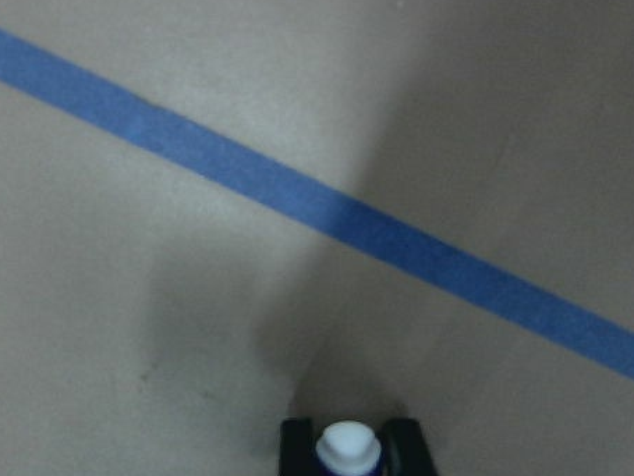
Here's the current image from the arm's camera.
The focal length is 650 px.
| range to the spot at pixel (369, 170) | 14 cm |
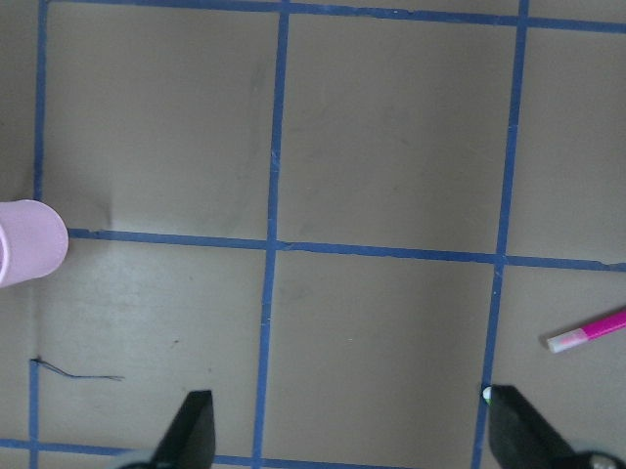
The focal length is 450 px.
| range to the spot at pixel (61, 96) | 46 cm |
